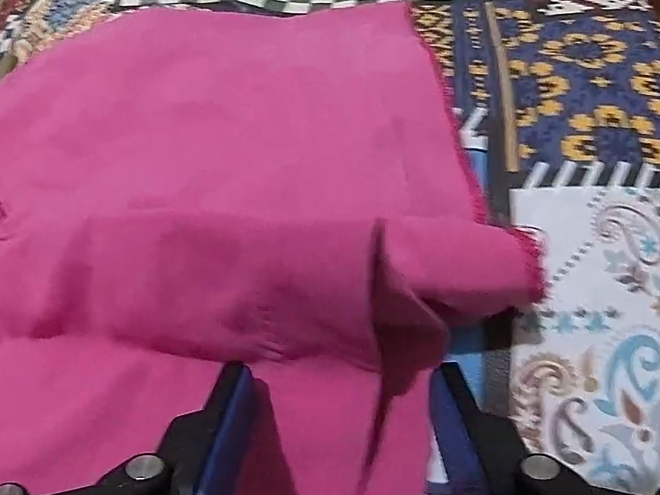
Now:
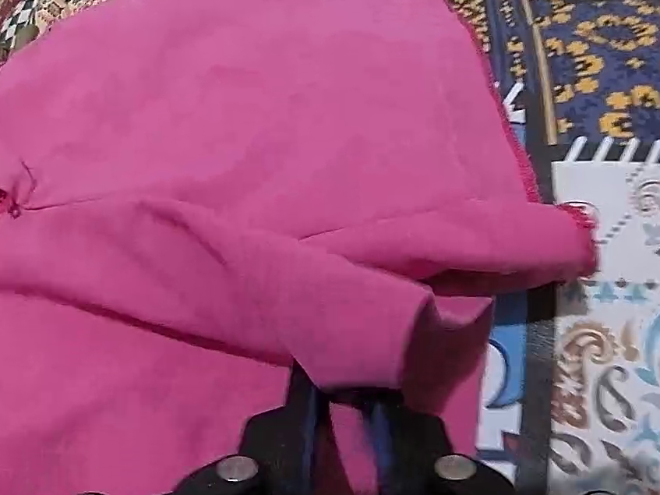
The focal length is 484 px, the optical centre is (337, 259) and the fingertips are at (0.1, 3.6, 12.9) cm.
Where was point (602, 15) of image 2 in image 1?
[570, 33]
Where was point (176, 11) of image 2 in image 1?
[145, 43]
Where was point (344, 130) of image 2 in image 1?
[297, 160]
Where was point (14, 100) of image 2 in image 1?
out of view
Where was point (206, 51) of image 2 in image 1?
[171, 83]
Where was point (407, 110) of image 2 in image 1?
[358, 138]
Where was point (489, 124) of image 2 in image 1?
[441, 151]
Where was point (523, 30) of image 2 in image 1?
[488, 51]
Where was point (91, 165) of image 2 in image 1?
[57, 195]
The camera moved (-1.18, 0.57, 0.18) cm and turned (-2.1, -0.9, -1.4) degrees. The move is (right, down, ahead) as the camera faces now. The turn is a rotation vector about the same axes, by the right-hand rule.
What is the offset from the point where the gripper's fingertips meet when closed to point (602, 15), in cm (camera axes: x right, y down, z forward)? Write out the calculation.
Match in image 1: (570, 33)
Lens distortion: too large to triangulate
Estimated depth ≈ 19.3 cm
Right of the camera ≈ 13.4 cm
Down from the camera ≈ -12.3 cm
From the fingertips = (right, down, depth) - fingertips = (13.4, -12.3, 19.3) - (0.1, 3.6, 12.9) = (13.3, -15.9, 6.4) cm
Between the fingers? no
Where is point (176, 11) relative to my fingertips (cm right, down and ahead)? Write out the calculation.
Match in image 1: (145, 43)
Lens distortion: too large to triangulate
Estimated depth ≈ 22.0 cm
Right of the camera ≈ -8.4 cm
Down from the camera ≈ -13.1 cm
From the fingertips = (right, down, depth) - fingertips = (-8.4, -13.1, 22.0) - (0.1, 3.6, 12.9) = (-8.5, -16.7, 9.1) cm
Between the fingers? no
